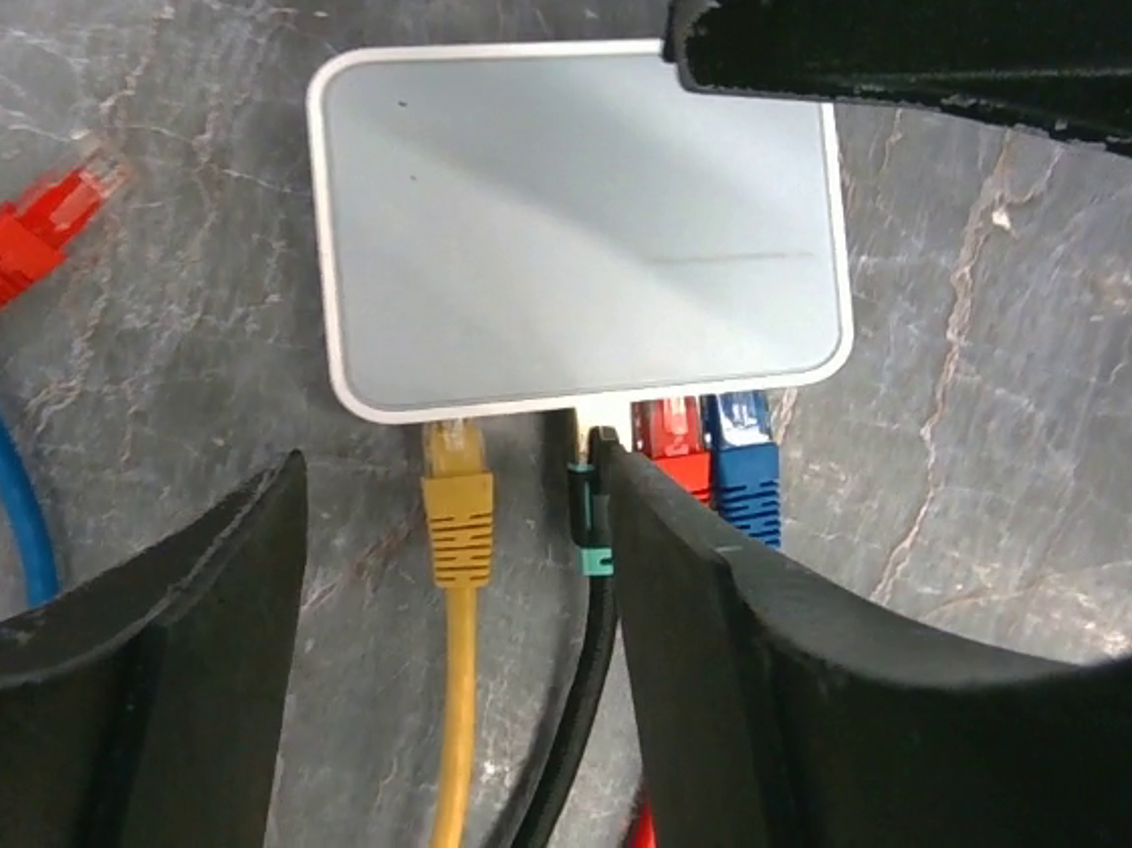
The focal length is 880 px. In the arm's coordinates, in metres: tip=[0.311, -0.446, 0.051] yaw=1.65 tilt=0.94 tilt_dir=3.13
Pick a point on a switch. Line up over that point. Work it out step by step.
Switch: at (582, 223)
Where the gripper would land: (447, 466)
Gap right in the picture ≈ 0.024 m
Gap up in the picture ≈ 0.046 m
Picture right, in the arm's axes = (cos(yaw), sin(yaw)) = (cos(1.65), sin(1.65)) = (-0.079, 0.997)
Picture up, in the arm's axes = (-sin(yaw), cos(yaw)) = (-0.997, -0.079)
Move = gap right * picture right + gap up * picture up = 0.024 * (-0.079, 0.997) + 0.046 * (-0.997, -0.079) = (-0.048, 0.020) m
Target = tip + move = (0.311, -0.446) + (-0.048, 0.020) = (0.263, -0.426) m
Distance to move = sqrt((-0.048)^2 + 0.020^2) = 0.052 m
Lined up to begin with (within 0.02 m)? 0.052 >= 0.02, so no
